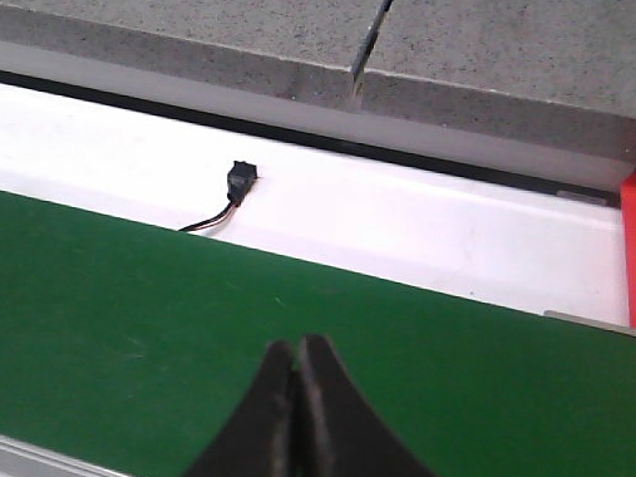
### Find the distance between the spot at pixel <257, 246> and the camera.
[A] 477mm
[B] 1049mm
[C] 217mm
A

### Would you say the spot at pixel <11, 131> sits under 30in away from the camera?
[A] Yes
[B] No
A

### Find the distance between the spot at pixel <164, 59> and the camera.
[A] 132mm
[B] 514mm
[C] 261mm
B

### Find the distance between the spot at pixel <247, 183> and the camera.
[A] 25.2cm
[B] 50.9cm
B

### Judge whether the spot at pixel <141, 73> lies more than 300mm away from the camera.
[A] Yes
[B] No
A

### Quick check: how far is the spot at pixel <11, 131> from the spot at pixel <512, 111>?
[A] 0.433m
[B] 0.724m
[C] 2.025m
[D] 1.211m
A

